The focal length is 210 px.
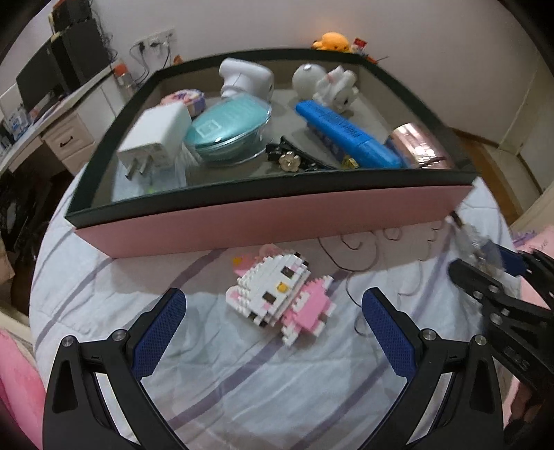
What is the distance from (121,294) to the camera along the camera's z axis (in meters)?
0.118

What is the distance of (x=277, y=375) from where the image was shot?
97 mm

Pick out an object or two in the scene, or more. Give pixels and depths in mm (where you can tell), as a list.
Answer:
- white dispenser [246, 78]: 172 mm
- teal glass dish [232, 132]
- bottle [474, 239]
- blue case [346, 135]: 138 mm
- box [277, 215]: 108 mm
- white charger [152, 138]: 107 mm

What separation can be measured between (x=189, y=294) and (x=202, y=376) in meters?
0.052

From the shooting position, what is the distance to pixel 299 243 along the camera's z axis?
0.440ft

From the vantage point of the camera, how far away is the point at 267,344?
10.6 cm

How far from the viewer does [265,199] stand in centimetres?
9.6

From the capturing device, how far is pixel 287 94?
0.227m

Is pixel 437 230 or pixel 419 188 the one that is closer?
pixel 419 188

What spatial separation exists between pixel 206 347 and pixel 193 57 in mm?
1322

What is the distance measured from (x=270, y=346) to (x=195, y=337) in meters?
0.044

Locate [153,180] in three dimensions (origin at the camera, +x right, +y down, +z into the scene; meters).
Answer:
(-0.077, -0.031, 0.122)

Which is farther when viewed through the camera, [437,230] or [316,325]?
[437,230]

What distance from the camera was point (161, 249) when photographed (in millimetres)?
125

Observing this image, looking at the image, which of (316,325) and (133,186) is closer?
(316,325)

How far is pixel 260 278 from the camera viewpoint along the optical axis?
0.328 feet

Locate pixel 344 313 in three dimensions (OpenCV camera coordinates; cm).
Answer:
(4.3, 5.0, 11.2)

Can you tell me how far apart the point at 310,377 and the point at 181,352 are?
2.96 inches
